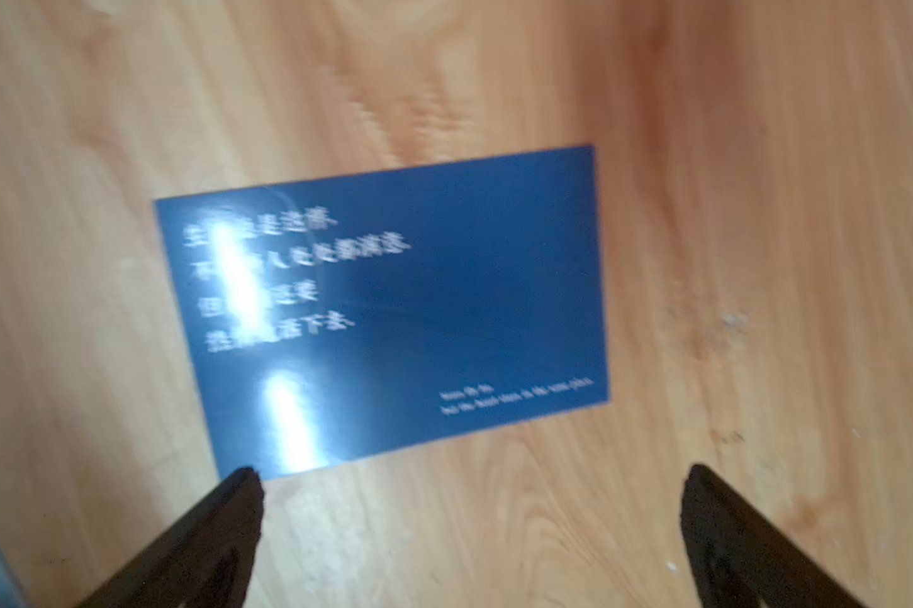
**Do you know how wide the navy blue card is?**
3.6 in

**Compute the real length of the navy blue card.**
5.6 in

